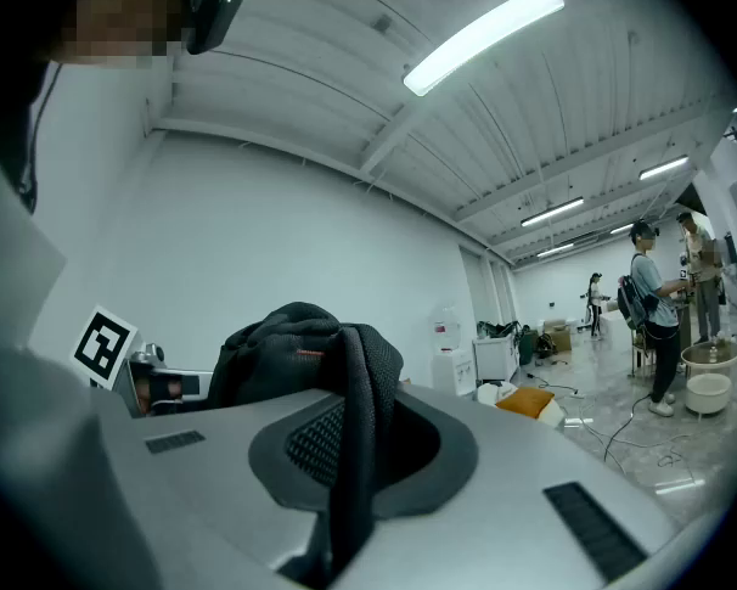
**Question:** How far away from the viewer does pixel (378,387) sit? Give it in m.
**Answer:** From where the picture was taken, pixel (378,387) is about 0.091 meters away.

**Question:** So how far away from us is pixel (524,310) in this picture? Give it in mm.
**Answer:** In this image, the depth of pixel (524,310) is roughly 4663 millimeters.

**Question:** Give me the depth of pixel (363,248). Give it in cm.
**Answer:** Looking through the camera, pixel (363,248) is about 166.8 centimeters away.

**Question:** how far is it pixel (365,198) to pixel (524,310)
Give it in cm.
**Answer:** The segment joining pixel (365,198) and pixel (524,310) has a length of 581.1 centimeters.

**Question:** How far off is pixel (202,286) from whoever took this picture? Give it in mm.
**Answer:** Looking through the camera, pixel (202,286) is about 862 millimeters away.

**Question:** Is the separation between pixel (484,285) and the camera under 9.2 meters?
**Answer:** Yes.

